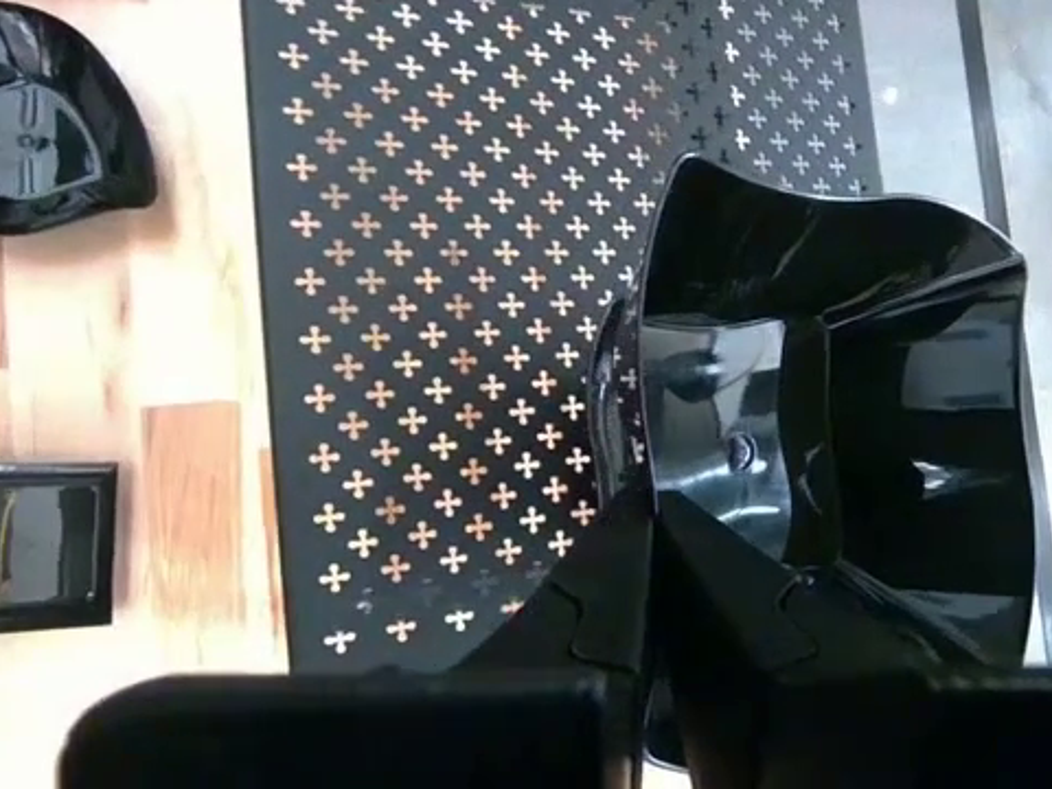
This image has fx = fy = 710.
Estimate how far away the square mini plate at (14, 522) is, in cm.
25.8
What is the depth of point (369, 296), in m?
0.198
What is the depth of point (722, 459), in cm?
13.7
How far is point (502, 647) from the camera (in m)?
0.061
